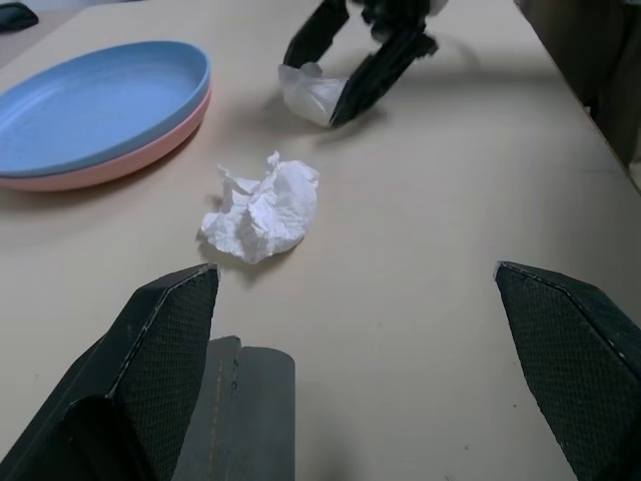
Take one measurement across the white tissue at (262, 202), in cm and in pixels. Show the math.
Actual span ≈ 6.2 cm
Edges: (245, 260), (277, 153)
Span in pixels = √((277 - 245)² + (260 - 153)²) = 112 px
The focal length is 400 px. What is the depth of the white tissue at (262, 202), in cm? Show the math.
Distance from the camera = focal length · actual span / span in pixels = 400 · 6.2 / 112 = 22.1 cm
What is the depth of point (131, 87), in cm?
36.9
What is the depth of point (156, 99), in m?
0.347
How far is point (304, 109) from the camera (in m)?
0.288
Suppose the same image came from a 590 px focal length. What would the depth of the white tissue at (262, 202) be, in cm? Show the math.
Distance from the camera = focal length · actual span / span in pixels = 590 · 6.2 / 112 = 32.7 cm
